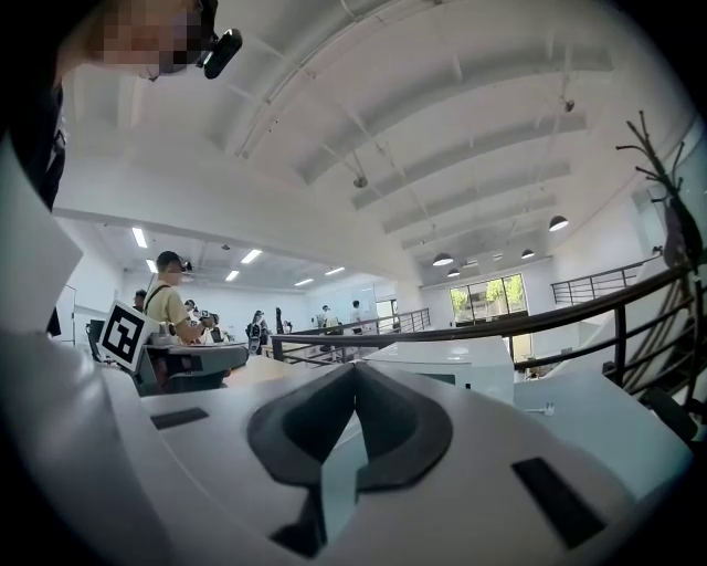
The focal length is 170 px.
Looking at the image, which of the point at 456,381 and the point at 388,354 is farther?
the point at 388,354

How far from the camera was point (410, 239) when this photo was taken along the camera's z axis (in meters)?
5.382

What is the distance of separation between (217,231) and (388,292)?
470.4 cm

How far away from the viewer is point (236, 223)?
5.721ft

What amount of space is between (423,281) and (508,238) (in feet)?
11.364

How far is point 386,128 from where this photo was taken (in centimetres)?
180.3

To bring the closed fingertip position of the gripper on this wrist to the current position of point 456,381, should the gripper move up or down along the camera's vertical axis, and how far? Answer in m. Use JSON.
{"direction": "down", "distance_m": 0.206}

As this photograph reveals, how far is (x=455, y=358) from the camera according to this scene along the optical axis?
38.7cm

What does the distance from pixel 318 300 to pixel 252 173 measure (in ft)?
13.537

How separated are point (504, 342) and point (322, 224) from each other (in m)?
3.115

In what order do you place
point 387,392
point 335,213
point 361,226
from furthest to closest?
1. point 361,226
2. point 335,213
3. point 387,392

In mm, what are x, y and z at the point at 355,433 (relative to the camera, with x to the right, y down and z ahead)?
(-6, 496, 426)

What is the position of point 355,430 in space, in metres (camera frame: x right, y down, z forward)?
(-0.006, 0.485, 0.432)

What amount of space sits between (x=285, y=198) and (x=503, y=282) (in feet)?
22.169

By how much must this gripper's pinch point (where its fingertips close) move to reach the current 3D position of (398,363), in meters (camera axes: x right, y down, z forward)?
(0.130, 0.193, 0.354)

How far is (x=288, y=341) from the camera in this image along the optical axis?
1.742 metres

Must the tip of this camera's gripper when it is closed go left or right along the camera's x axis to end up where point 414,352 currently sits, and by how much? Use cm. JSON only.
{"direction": "right", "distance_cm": 20.7}

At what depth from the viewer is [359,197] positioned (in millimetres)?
3684

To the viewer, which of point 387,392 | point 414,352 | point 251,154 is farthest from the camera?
point 251,154

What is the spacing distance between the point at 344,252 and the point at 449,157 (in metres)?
2.840

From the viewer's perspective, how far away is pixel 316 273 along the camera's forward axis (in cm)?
536.4

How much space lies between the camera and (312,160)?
2415 millimetres

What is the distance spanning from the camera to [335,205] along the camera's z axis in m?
3.388

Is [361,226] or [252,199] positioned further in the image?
[361,226]

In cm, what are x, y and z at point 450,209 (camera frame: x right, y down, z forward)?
(235.8, -181.0, 370.4)

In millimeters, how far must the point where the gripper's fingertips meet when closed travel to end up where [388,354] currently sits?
520
